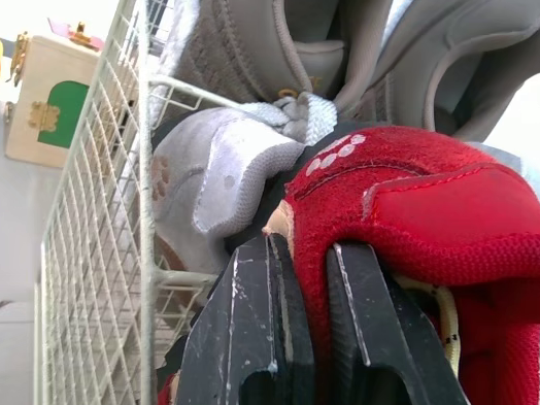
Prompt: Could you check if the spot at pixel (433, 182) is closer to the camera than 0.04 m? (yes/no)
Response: no

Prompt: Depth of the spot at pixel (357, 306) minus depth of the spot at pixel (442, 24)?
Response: Looks like -0.148 m.

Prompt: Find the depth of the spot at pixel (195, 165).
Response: 0.135 m or so.

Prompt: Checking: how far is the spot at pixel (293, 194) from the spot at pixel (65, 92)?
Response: I'd say 0.368 m.

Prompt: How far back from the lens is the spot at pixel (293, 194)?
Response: It's roughly 0.094 m from the lens.

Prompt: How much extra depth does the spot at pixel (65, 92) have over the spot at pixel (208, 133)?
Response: About 0.248 m.

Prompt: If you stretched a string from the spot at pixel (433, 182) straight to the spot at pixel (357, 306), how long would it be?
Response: About 0.027 m apart.

